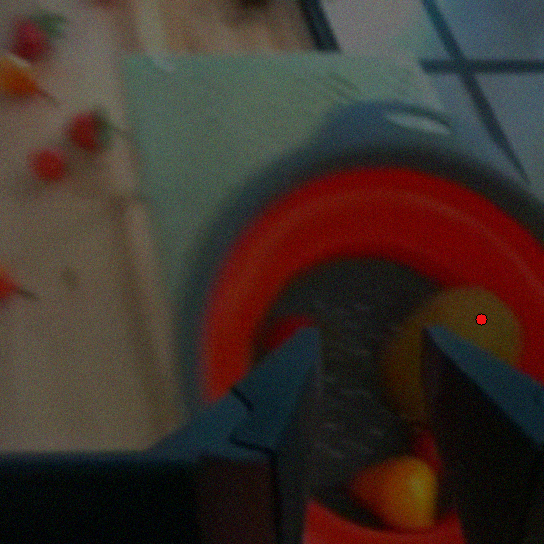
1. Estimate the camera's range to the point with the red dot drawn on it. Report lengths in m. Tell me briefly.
Around 0.236 m.
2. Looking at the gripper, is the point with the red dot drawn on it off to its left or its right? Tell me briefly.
Right, judging by the image.
